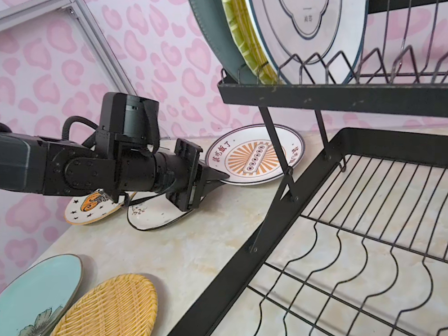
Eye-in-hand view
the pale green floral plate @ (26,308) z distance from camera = 57 centimeters
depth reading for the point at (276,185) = 56 centimeters
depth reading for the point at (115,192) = 43 centimeters
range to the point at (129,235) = 63 centimeters
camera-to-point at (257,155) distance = 66 centimeters
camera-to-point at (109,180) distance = 41 centimeters
